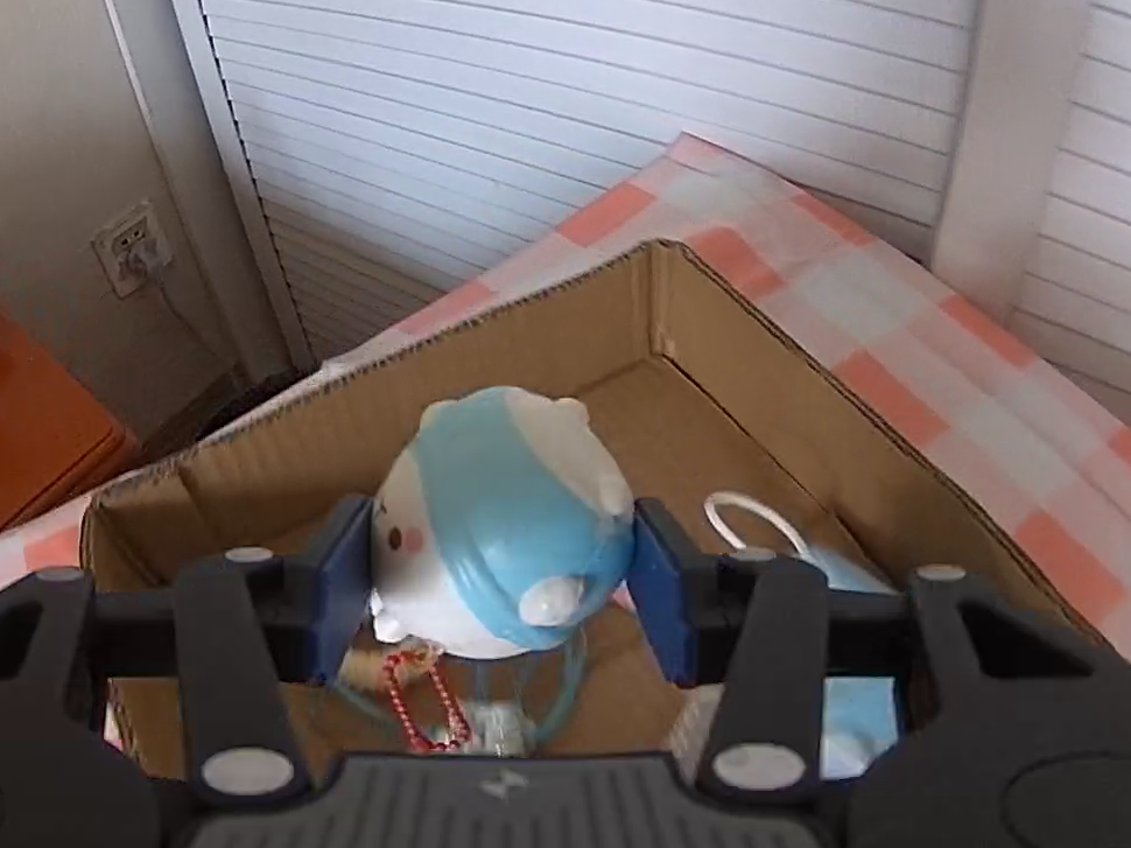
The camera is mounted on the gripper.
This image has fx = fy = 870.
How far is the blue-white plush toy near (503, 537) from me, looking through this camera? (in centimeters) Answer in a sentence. In this image, the depth of the blue-white plush toy near (503, 537) is roughly 12.4 cm.
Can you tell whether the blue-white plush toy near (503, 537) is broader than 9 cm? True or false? False.
